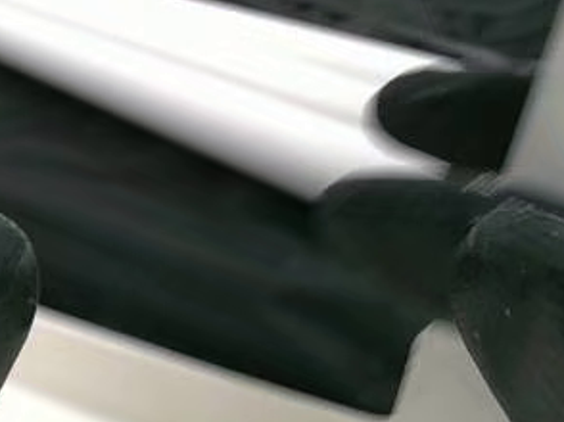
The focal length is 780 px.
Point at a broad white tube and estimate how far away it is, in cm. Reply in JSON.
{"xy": [296, 148], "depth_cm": 32.7}
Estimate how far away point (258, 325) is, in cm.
26.8
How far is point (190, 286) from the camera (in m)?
0.283
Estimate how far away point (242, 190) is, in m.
0.350
